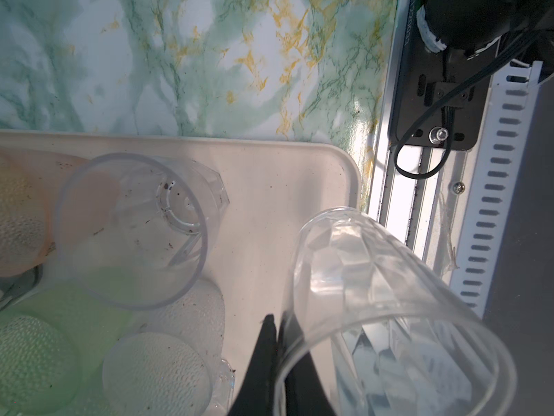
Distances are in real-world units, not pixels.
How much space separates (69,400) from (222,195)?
6.49 inches

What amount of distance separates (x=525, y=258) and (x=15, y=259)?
0.40m

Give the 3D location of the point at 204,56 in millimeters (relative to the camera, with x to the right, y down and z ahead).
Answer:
(-61, -120, 189)

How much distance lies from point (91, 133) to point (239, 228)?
0.15m

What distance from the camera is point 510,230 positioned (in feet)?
0.70

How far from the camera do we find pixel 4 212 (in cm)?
14.0

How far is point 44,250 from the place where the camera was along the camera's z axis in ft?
0.48

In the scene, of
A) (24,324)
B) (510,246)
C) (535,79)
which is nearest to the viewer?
(24,324)

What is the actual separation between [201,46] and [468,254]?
0.30m

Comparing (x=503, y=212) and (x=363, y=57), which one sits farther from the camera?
(x=503, y=212)

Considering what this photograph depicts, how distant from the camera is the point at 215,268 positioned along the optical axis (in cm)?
22.9

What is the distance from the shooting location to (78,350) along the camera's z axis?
16.0 cm

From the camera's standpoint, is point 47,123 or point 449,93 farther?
point 47,123

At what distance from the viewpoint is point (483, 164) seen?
0.20 metres

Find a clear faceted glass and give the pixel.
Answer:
[382, 306]

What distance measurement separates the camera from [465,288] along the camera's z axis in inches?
9.00

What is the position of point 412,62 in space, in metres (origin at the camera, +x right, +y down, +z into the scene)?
(0.108, -0.108, 0.178)

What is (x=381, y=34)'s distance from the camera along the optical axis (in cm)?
18.2
